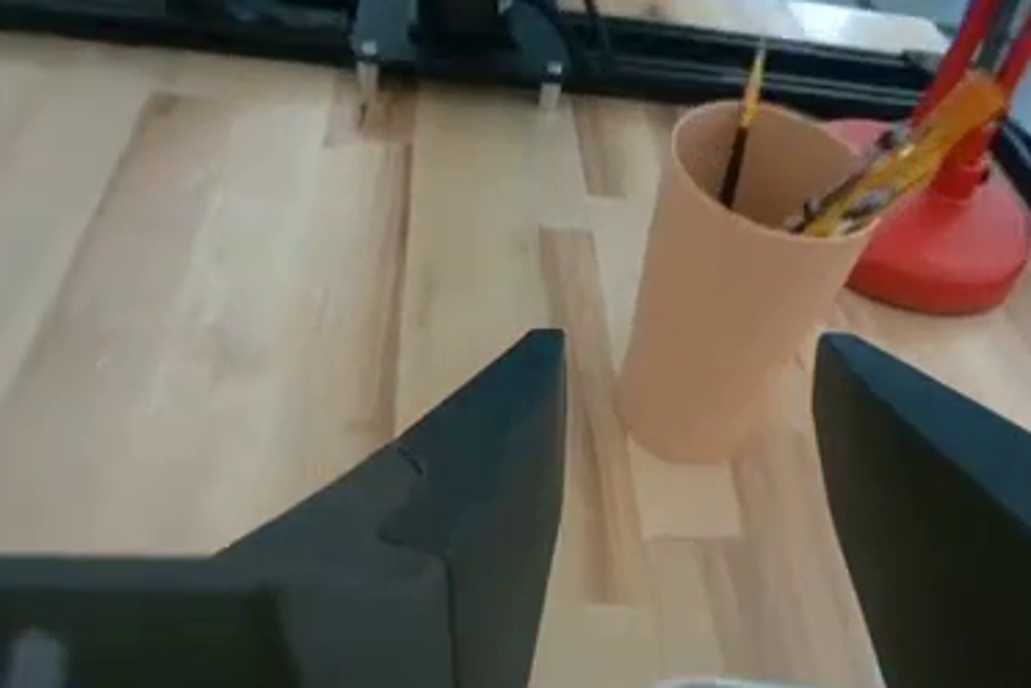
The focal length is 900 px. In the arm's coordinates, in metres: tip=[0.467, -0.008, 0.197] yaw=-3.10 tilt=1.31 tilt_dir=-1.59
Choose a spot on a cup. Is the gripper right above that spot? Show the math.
Cup: at (736, 308)
Where the gripper would land: below the picture
Gap right in the picture: about 0.052 m
Gap up in the picture: about 0.157 m
Picture right, in the arm's axes = (cos(yaw), sin(yaw)) = (cos(-3.10), sin(-3.10)) = (-0.999, -0.042)
Picture up, in the arm's axes = (-sin(yaw), cos(yaw)) = (0.042, -0.999)
Move = gap right * picture right + gap up * picture up = 0.052 * (-0.999, -0.042) + 0.157 * (0.042, -0.999) = (-0.045, -0.159) m
Goal = tip + move = (0.467, -0.008) + (-0.045, -0.159) = (0.422, -0.167) m
Distance to move = sqrt((-0.045)^2 + (-0.159)^2) = 0.165 m
Lined up (within 0.02 m)? 0.165 >= 0.02, so no
